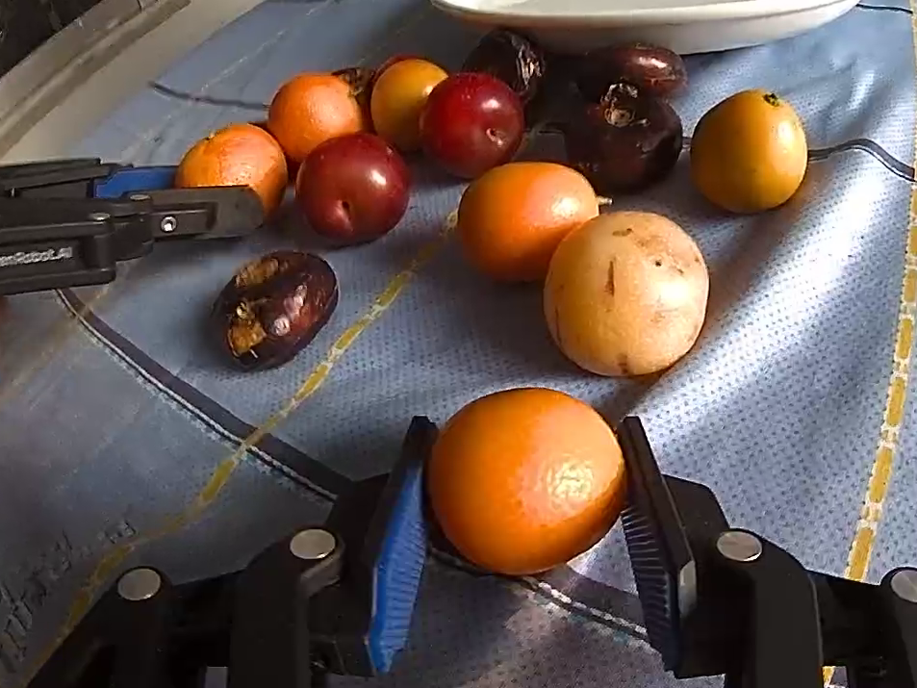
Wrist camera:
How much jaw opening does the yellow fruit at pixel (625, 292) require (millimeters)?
39
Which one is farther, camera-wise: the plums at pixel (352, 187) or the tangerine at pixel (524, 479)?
plums
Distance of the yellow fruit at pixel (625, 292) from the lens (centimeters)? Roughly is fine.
13
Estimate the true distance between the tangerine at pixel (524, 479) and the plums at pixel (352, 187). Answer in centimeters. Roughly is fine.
13
